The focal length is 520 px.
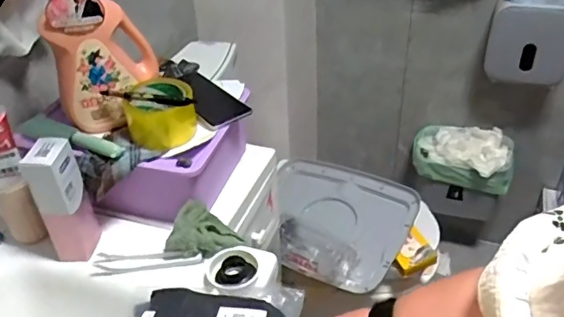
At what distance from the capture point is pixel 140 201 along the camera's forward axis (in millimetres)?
761

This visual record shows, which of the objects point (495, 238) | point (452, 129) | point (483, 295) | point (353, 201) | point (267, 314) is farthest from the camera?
point (495, 238)

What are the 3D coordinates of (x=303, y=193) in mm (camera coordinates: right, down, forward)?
(53, 88, 1294)

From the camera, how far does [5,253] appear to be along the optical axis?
0.754 m

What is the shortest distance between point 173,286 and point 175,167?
16.0 cm

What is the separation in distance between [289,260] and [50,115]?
56.2 cm

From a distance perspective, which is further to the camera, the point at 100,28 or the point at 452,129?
the point at 452,129

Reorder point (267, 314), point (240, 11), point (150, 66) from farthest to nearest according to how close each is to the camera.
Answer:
point (240, 11), point (150, 66), point (267, 314)

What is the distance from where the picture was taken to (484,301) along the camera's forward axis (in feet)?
1.021

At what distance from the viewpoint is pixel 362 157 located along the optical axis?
1.854 metres

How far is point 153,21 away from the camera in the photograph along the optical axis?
1.296 m

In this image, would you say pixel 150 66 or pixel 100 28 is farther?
pixel 150 66

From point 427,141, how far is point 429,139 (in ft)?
0.069

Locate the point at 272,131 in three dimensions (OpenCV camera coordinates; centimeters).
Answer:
(-2.8, -8.3, 156.3)

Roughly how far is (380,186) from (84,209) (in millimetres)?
690

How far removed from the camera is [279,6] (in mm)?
1261

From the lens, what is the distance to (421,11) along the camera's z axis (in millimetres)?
1641

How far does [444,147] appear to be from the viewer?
1.629 metres

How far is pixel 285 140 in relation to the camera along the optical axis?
1552 mm

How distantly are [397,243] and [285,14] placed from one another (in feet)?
1.988

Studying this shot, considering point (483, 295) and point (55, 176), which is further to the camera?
point (55, 176)

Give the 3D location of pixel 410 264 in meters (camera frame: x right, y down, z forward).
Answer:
(0.266, 0.220, 1.068)

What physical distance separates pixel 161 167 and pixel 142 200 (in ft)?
0.266
